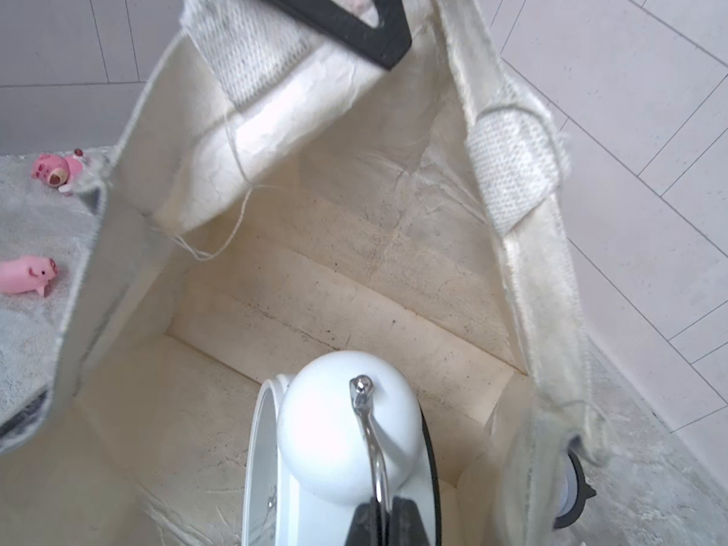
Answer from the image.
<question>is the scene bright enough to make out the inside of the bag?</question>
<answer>Yes, the light is good enough to see the bag's interior clearly.</answer>
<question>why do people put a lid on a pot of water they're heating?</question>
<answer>So it boils faster</answer>
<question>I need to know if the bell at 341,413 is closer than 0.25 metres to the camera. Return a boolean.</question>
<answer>true</answer>
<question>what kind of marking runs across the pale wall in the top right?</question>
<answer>Thin dark lines divide it into panels or tiles.</answer>
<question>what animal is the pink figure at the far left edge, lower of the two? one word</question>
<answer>Pig</answer>
